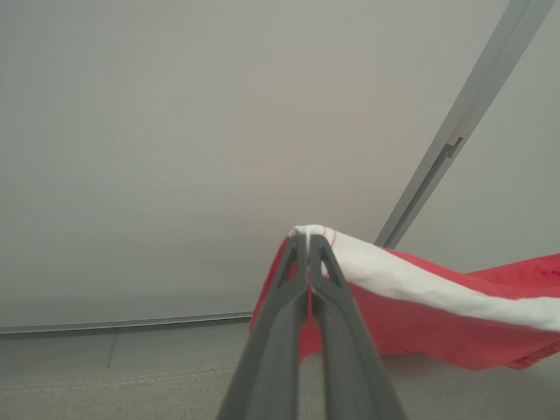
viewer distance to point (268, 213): 42.4cm.
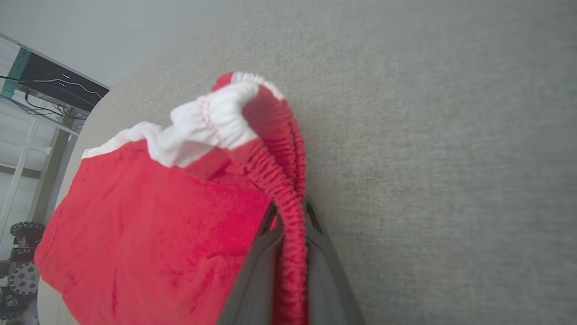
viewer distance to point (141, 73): 34.4cm.
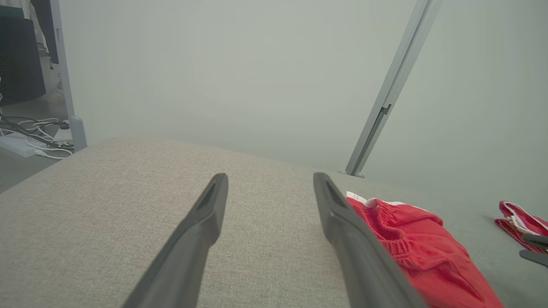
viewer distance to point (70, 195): 25.6cm.
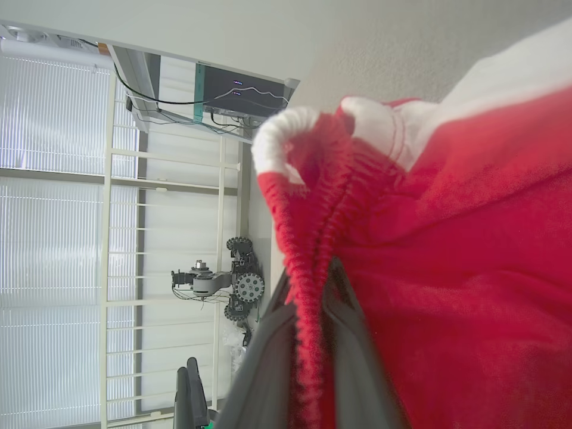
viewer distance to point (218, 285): 210.6cm.
